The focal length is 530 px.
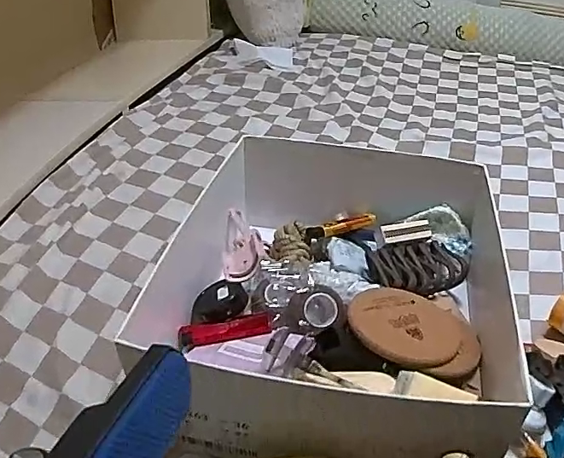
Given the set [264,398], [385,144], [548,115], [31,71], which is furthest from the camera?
[31,71]

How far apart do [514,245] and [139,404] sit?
554mm

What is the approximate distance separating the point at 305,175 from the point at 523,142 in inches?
14.80

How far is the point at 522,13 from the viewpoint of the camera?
1076 millimetres

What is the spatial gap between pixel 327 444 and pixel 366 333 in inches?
3.99

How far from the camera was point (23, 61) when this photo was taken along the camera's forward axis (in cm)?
87.5

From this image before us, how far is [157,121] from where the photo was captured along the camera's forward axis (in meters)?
0.805

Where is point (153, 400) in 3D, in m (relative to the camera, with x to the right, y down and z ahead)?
(-0.028, 0.035, 0.103)

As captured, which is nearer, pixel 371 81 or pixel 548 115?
pixel 548 115

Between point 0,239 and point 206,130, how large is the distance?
1.175 feet

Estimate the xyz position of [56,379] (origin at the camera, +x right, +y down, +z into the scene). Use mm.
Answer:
(-203, 131, 420)

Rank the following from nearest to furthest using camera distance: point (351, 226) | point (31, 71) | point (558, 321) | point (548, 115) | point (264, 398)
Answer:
point (264, 398) → point (558, 321) → point (351, 226) → point (548, 115) → point (31, 71)

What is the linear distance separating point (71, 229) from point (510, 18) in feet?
3.414

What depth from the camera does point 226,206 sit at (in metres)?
0.535

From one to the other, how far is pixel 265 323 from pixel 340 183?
201 mm

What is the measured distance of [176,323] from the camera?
1.406 ft

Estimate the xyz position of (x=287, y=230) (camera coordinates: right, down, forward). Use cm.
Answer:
(0.6, 0.2, 54.2)

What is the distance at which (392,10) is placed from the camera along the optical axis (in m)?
1.126

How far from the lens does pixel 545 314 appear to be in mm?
476

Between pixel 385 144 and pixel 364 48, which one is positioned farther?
pixel 364 48

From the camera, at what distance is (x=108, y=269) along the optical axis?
543 millimetres

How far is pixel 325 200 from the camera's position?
577mm

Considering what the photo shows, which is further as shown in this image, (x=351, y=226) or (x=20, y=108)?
(x=20, y=108)
